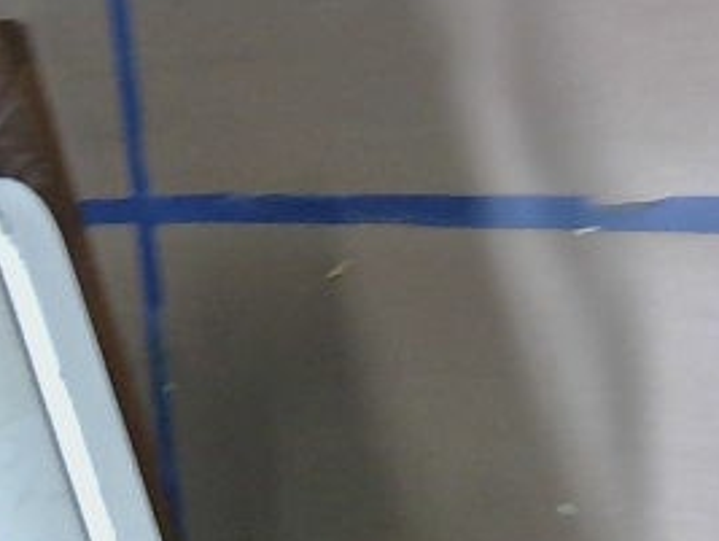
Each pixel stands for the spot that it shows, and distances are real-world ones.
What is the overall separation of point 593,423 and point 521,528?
46 millimetres

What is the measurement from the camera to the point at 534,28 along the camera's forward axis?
0.357 m

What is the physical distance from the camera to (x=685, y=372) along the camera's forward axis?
35.2 centimetres

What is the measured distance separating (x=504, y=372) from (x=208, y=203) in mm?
124

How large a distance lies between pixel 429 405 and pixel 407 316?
3.0 centimetres

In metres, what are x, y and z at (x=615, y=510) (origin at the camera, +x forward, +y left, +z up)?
(0.374, -0.076, -0.071)

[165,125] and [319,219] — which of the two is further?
[165,125]

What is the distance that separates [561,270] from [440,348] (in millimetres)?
51

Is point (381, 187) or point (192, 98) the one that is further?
point (192, 98)

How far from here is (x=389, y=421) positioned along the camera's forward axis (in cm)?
41.5

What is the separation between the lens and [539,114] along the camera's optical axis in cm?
36.2

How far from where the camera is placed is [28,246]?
270 mm

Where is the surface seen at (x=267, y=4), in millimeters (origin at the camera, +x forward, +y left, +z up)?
(410, 29, 85)

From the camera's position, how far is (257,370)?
1.461 feet

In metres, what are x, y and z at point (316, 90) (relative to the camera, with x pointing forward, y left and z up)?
(0.405, 0.014, 0.057)

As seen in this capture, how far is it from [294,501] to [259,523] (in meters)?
0.021

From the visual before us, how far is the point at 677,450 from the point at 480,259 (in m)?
0.080

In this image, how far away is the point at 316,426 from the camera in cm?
43.4

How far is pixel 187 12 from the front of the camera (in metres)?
0.430

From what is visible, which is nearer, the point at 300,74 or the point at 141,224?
the point at 300,74

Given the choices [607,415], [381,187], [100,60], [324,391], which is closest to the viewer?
[607,415]

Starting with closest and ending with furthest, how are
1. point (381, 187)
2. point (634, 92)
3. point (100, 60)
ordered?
point (634, 92)
point (381, 187)
point (100, 60)

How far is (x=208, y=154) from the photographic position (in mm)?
437
